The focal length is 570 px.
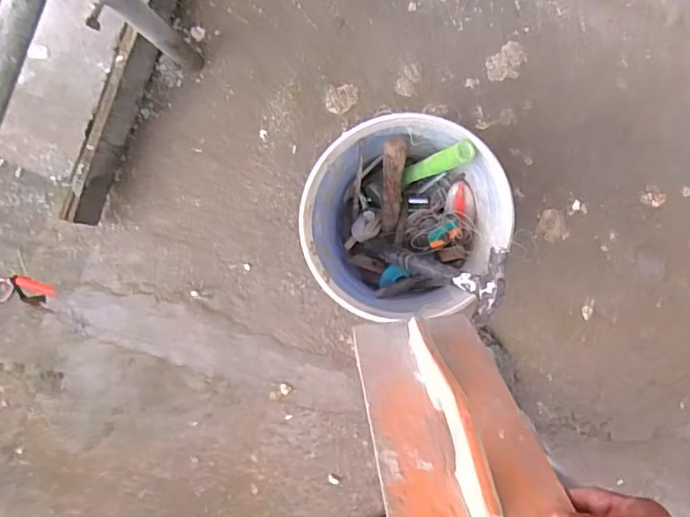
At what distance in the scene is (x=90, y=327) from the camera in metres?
1.181

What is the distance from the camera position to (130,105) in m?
1.079

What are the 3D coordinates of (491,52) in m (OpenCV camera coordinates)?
(0.286, -0.401, 1.091)

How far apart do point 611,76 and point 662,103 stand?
4.27 inches

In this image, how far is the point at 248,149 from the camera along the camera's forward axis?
1.133 metres

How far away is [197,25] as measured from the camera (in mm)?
1129

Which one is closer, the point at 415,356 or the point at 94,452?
the point at 415,356

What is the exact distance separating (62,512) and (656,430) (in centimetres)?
122.7

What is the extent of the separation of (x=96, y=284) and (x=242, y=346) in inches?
12.77

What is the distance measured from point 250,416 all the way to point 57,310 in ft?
1.474

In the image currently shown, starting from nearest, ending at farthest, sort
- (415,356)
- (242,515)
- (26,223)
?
(415,356), (242,515), (26,223)

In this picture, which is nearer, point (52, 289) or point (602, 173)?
point (602, 173)

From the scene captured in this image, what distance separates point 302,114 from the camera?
112.3 centimetres

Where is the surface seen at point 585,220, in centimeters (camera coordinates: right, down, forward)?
(46.5, -7.4, 107.8)

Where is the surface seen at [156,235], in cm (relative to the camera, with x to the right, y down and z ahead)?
(-37.2, -4.5, 115.0)

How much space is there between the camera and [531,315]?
108.7cm

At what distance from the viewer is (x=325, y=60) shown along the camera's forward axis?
111.4cm

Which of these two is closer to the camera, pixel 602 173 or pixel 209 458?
pixel 602 173

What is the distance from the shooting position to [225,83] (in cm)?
113.2

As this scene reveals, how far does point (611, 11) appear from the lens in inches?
39.90

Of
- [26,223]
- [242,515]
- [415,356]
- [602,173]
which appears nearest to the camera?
[415,356]

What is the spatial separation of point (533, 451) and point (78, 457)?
39.75 inches

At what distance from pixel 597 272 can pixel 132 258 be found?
91.7 cm
